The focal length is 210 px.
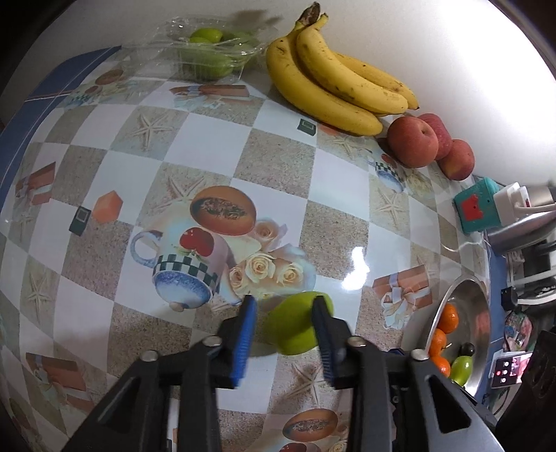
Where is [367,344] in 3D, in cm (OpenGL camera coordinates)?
(3.5, -4.1, -7.6)

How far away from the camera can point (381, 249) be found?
0.646 ft

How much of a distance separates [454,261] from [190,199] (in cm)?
34.1

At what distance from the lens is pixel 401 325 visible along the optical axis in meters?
0.186

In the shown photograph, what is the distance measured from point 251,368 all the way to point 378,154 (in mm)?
272

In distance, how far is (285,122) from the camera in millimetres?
201

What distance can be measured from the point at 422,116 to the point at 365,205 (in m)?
0.228

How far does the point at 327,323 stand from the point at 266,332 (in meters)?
0.071

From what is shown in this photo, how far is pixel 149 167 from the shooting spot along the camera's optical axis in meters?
0.151

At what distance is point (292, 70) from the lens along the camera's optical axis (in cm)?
17.8

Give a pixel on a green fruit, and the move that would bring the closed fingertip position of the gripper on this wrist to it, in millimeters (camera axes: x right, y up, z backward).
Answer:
(295,330), offset (9, -17, 10)

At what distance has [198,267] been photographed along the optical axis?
0.148 m

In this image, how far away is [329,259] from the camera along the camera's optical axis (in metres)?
0.179

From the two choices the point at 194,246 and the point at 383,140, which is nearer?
the point at 194,246

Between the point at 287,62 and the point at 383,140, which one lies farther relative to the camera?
the point at 383,140

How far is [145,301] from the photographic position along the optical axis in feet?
0.427

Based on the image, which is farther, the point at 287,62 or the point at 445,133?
the point at 445,133

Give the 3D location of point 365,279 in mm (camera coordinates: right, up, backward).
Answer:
(77, -32, -184)
